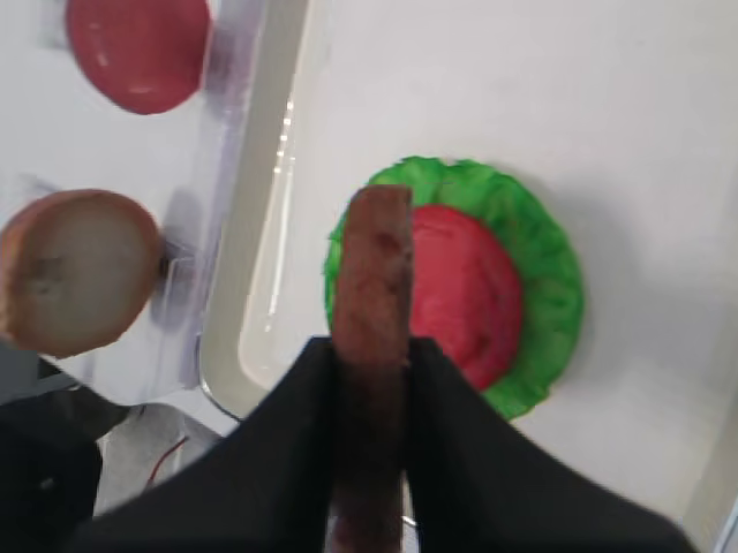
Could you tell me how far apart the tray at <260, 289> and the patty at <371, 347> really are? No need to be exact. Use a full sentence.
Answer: The estimated distance from the patty at <371, 347> to the tray at <260, 289> is 0.24 m.
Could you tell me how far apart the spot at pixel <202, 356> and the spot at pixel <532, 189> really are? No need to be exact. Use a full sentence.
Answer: The estimated distance from the spot at pixel <532, 189> to the spot at pixel <202, 356> is 0.20 m.
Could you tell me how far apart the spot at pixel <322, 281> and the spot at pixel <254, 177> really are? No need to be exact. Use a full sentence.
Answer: The estimated distance from the spot at pixel <254, 177> to the spot at pixel <322, 281> is 0.07 m.
